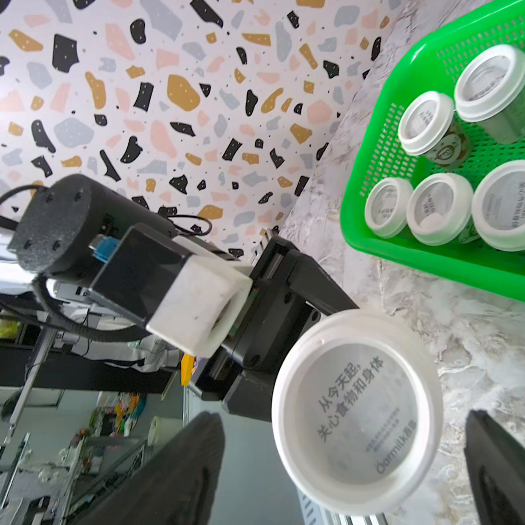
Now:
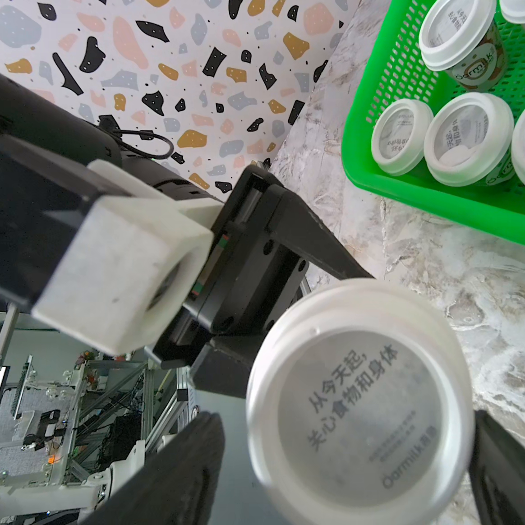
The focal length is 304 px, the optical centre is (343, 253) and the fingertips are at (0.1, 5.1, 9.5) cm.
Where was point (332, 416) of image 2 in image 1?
[336, 414]
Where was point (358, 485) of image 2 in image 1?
[357, 470]
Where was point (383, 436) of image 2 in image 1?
[375, 429]
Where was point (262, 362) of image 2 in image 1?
[283, 370]
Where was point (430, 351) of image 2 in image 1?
[405, 357]
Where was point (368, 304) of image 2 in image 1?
[361, 324]
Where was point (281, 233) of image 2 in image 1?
[298, 285]
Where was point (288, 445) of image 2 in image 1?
[303, 436]
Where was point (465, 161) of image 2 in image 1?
[439, 225]
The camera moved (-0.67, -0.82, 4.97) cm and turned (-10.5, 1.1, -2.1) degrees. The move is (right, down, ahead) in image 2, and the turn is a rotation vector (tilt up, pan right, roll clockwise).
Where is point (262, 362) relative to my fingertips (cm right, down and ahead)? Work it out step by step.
In image 1: (283, 370)
Lens distortion: small, but non-square pixels can throw off triangulation
Depth ≈ 8.8 cm
Right of the camera ≈ -2.4 cm
Down from the camera ≈ 3.0 cm
From the fingertips = (right, down, depth) − fingertips = (-2.4, 3.0, 8.8) − (0.1, 5.1, 9.5) = (-2.5, -2.1, -0.7) cm
Is that point where the fingertips would close? no
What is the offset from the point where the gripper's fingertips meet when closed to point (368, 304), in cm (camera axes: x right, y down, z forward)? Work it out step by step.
In image 1: (361, 324)
Lens distortion: small, but non-square pixels can throw off triangulation
Depth ≈ 8.4 cm
Right of the camera = (x − centre x) × depth ÷ focal length = (368 − 343) × 8.4 ÷ 304 = 0.7 cm
Down from the camera = (y − centre y) × depth ÷ focal length = (304 − 253) × 8.4 ÷ 304 = 1.4 cm
From the fingertips = (right, down, depth) − fingertips = (0.7, 1.4, 8.4) − (0.1, 5.1, 9.5) = (0.6, -3.7, -1.1) cm
Is that point where the fingertips would close? no
